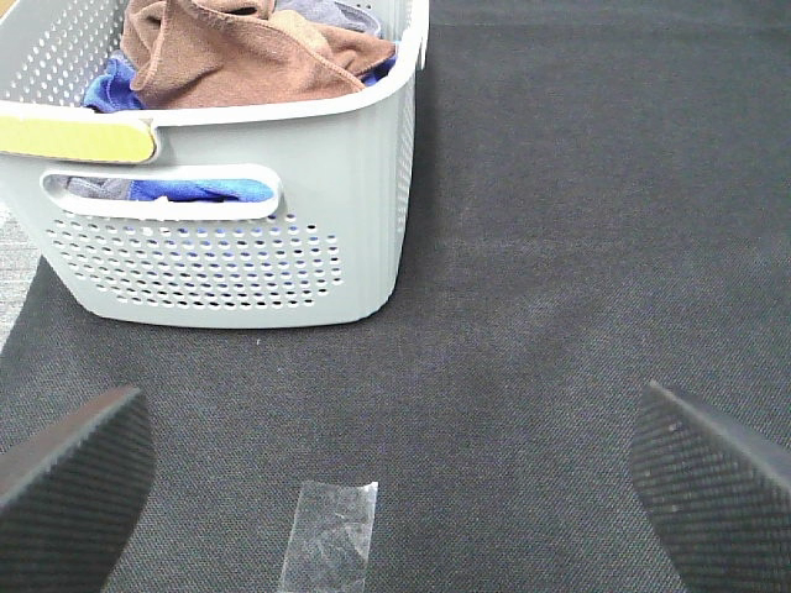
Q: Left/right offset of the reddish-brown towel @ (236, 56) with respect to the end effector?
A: Probably 11.2 centimetres left.
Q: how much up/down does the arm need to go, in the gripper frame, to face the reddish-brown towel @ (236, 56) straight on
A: Approximately 5.9 centimetres up.
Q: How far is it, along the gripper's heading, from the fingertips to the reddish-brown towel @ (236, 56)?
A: Approximately 38.7 centimetres.
